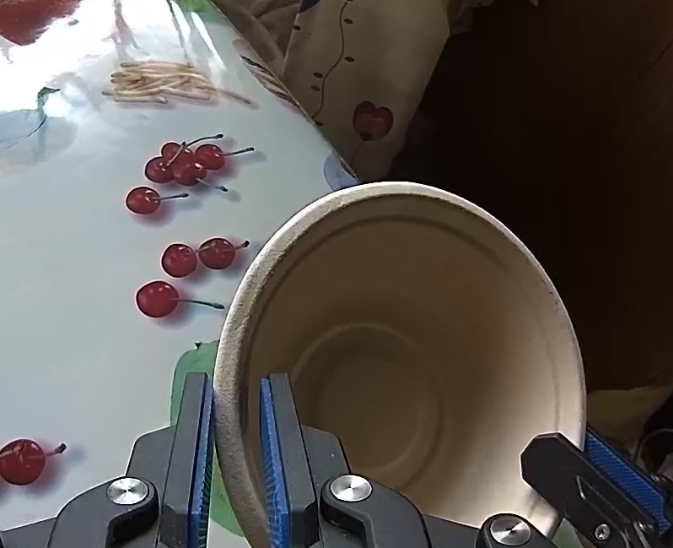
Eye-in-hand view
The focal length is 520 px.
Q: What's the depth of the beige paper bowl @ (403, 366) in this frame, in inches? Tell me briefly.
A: The estimated depth of the beige paper bowl @ (403, 366) from the camera is 7.5 in.
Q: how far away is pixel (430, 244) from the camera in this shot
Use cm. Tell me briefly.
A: The distance from the camera to pixel (430, 244) is 17.3 cm.
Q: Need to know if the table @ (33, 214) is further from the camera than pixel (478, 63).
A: No.
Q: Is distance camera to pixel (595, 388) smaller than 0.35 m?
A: No.
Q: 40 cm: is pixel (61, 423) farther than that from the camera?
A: No.
